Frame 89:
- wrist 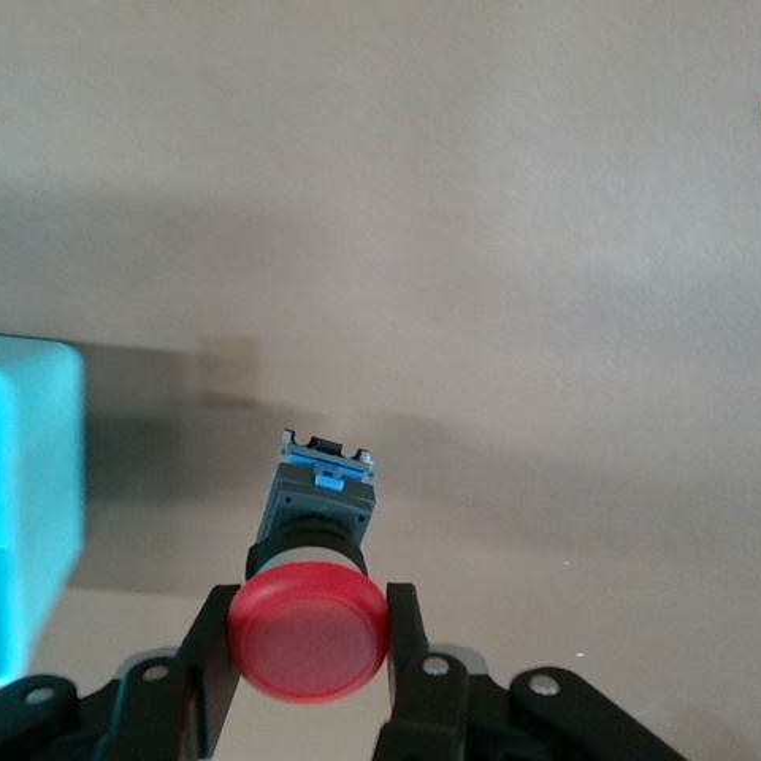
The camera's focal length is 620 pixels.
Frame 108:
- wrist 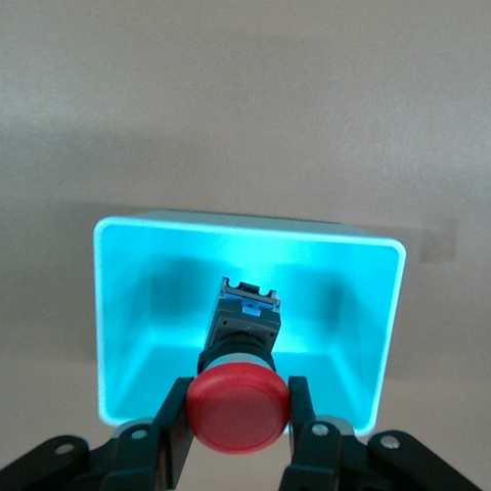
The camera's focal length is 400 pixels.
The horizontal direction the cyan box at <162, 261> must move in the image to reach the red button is right.
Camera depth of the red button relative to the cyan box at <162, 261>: closer.
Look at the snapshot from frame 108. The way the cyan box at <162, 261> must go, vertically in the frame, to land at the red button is down.
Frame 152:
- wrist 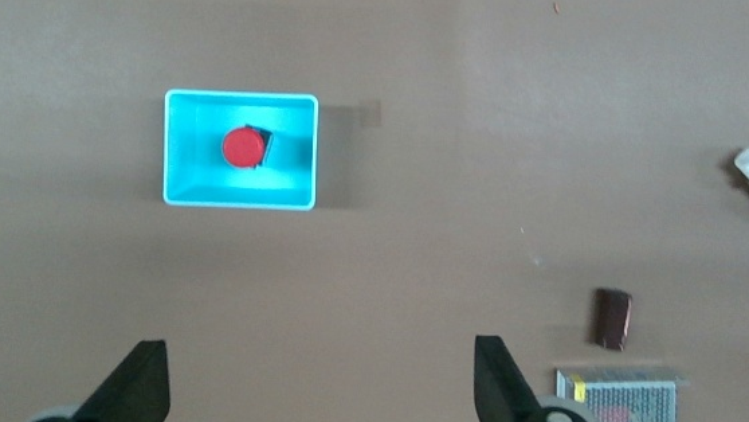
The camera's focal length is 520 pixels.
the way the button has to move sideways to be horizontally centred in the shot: right.
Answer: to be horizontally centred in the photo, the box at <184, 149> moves right.
